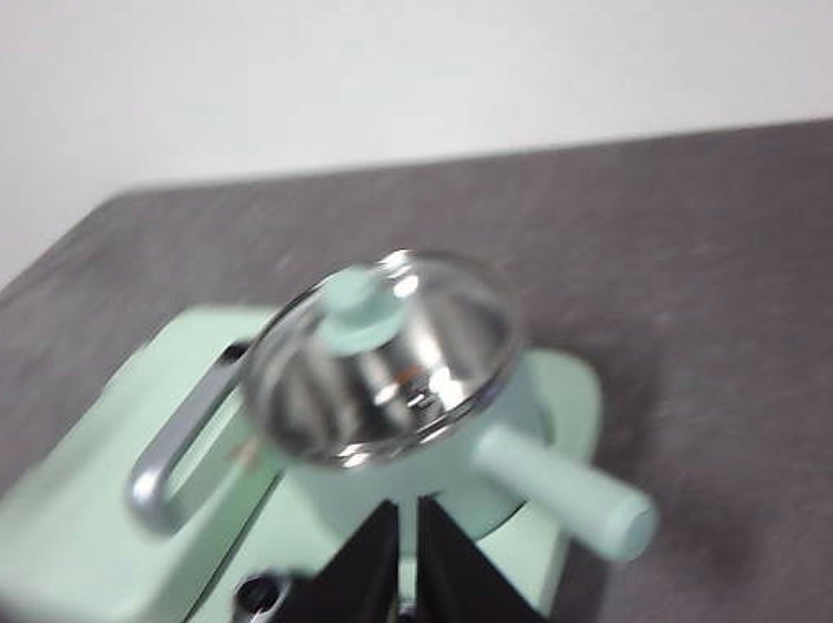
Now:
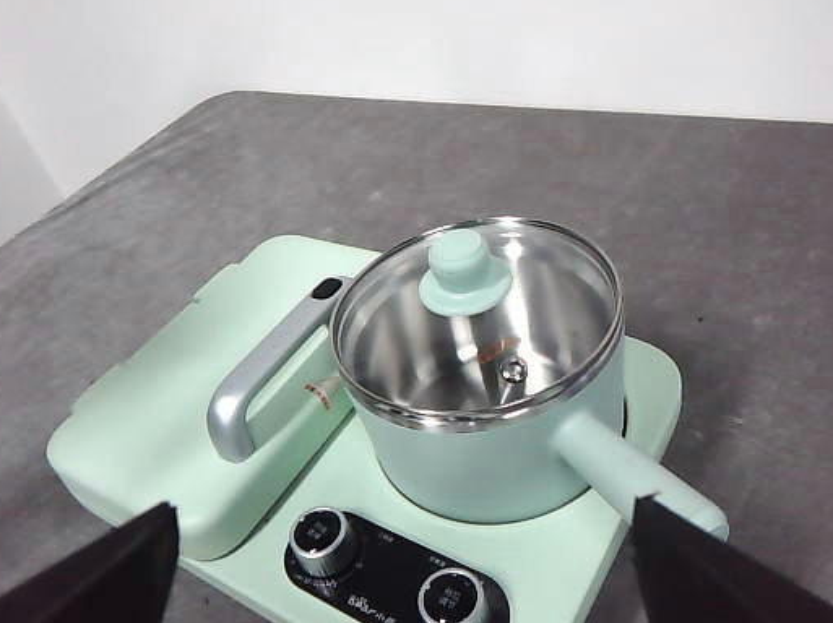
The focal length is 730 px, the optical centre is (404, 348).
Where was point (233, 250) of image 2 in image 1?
[145, 337]
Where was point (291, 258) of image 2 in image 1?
[198, 331]
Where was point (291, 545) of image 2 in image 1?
[235, 613]
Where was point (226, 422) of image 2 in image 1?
[144, 504]
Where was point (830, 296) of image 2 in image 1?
[723, 284]
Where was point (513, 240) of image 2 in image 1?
[409, 274]
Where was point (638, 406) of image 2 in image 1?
[561, 414]
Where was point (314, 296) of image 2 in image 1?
[222, 361]
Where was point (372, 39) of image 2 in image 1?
[260, 117]
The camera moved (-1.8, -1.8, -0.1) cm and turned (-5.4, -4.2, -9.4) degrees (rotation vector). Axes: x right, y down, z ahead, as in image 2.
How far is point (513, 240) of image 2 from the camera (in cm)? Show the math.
Match in image 1: (409, 274)
Lens distortion: small
Corrected for the turn = (409, 274) rotated by (5.4, 4.2, 9.4) degrees = (481, 210)
Shift in x = 481 - 513 = -32 px
Pixels from centre = 481 - 404 = 77 px
Depth = (focal length * move right - pixels from centre * move ahead) / shift = (730 * (-1.8) - 77 * (-0.1)) / (-32) = (-1314 - (-7.7)) / (-32) = -1306.3 / (-32) = 40.8 cm
